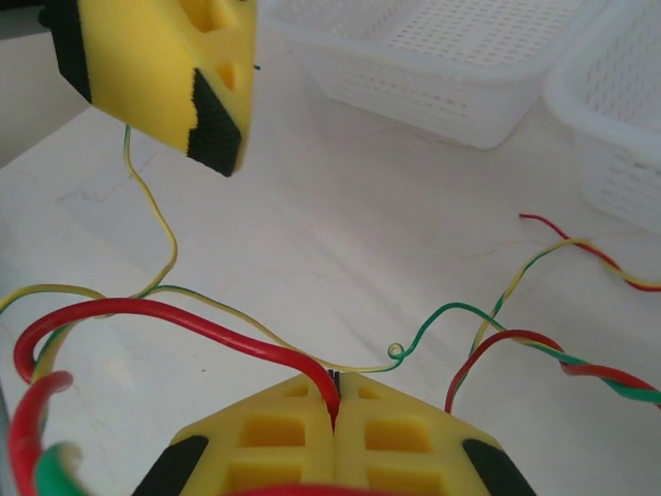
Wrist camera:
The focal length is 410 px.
Of pixel 200,71 and pixel 132,330, which is a longer way from the camera?
=> Pixel 132,330 is more distant.
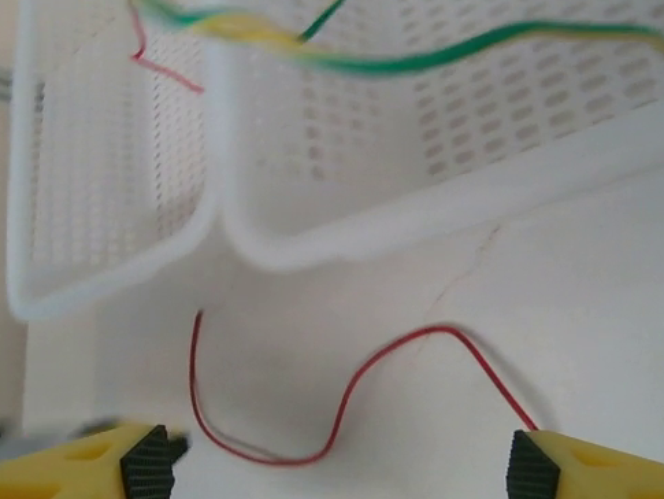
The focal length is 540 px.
Of pixel 541,340 and pixel 15,262, which is a longer way from the camera?
=> Pixel 15,262 is more distant.
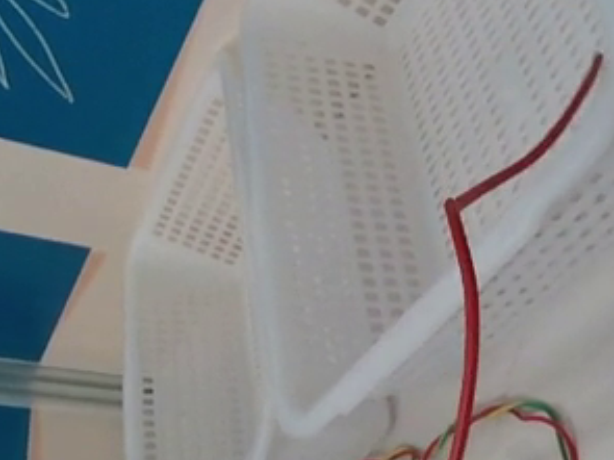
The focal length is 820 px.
Of pixel 290,329 and pixel 103,425, which is a longer way from the camera?
=> Pixel 103,425 is more distant.
